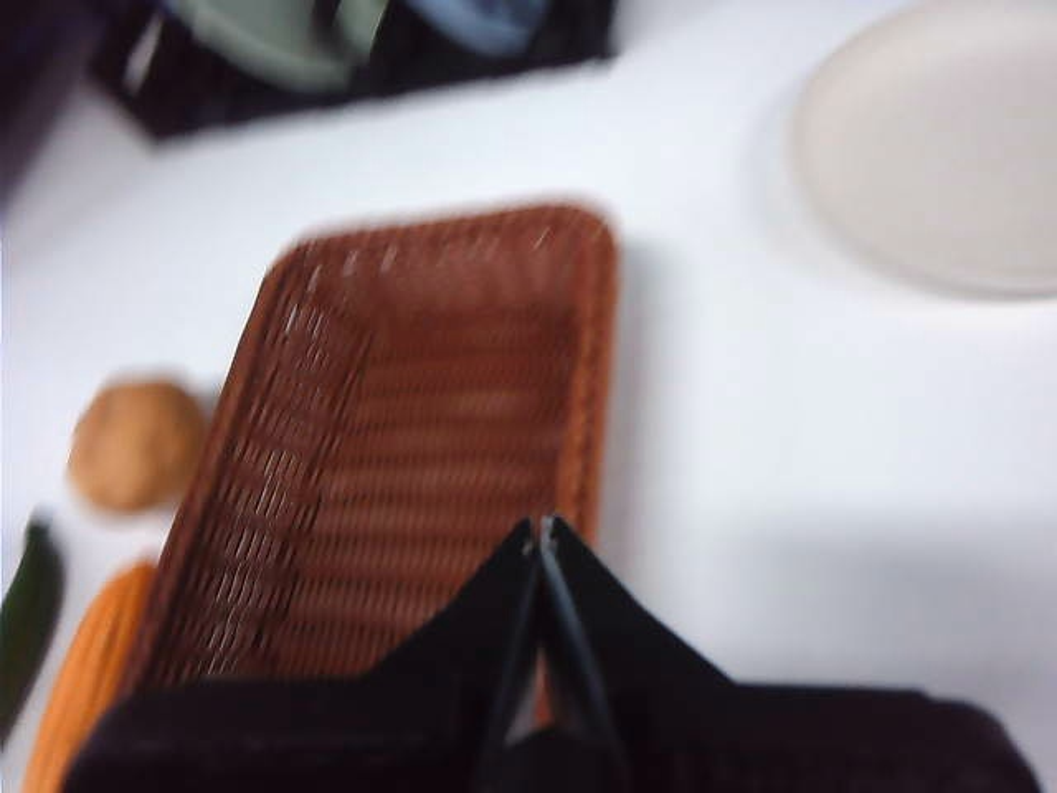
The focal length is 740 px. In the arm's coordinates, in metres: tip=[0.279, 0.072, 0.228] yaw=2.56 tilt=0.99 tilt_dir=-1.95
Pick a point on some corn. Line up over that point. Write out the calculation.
Corn: pixel (83, 661)
Going straight down, the gripper lands at: (690, 756)
Error right in the picture ≈ -0.242 m
Error up in the picture ≈ 0.036 m
Picture right, in the arm's axes = (cos(yaw), sin(yaw)) = (cos(2.56), sin(2.56)) = (-0.836, 0.549)
Picture up, in the arm's axes = (-sin(yaw), cos(yaw)) = (-0.549, -0.836)
Move = error right × picture right + error up × picture up = -0.242 × (-0.836, 0.549) + 0.036 × (-0.549, -0.836) = (0.183, -0.163) m
New position = tip + move = (0.279, 0.072) + (0.183, -0.163) = (0.462, -0.091) m
Length of the move = √(0.183² + (-0.163)²) = 0.245 m
Lined up before moving (within 0.02 m)? 0.245 ≥ 0.02, so no
